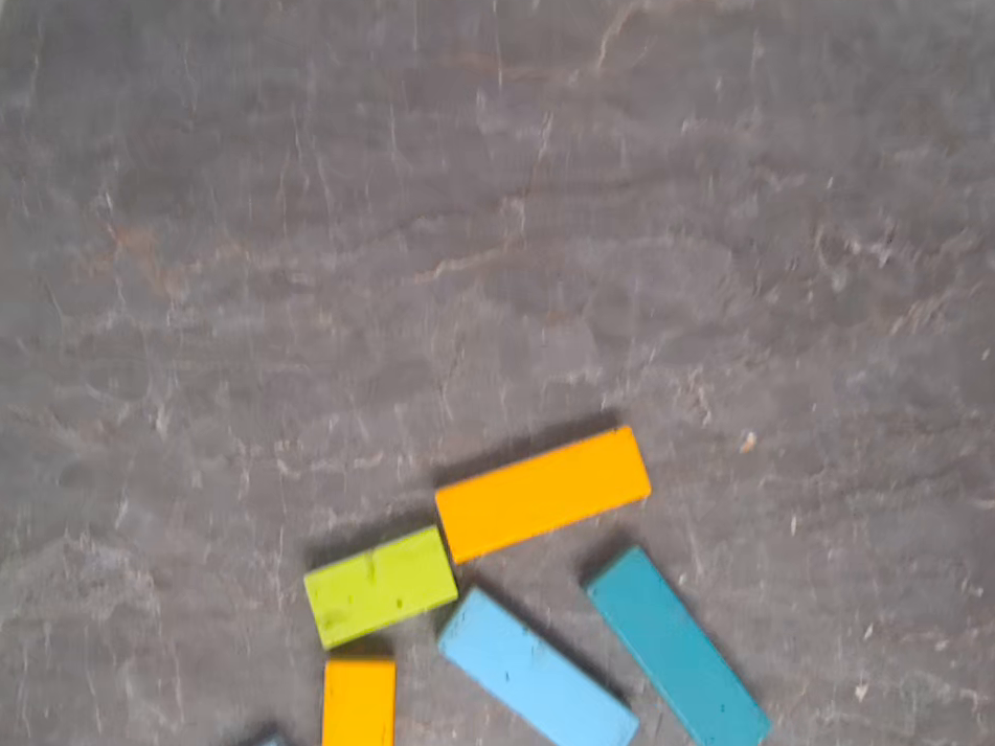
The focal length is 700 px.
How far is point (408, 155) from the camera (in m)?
0.332
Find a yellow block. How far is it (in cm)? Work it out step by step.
Location: (588, 477)
Opposite edges: (445, 528), (642, 460)
Apparent size = √((642 − 445)² + (528 − 460)²) = 208 px
Real size ≈ 8.9 cm
Distance from the camera = focal length × real size / apparent size = 700 × 8.9 / 208 = 30.0 cm
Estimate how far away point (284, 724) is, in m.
0.301
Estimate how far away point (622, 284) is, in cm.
32.7
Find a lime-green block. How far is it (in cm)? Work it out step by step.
Location: (392, 582)
Opposite edges: (313, 612), (449, 561)
Apparent size = √((449 − 313)² + (612 − 561)²) = 145 px
Real size ≈ 6.0 cm
Distance from the camera = focal length × real size / apparent size = 700 × 6.0 / 145 = 29.0 cm
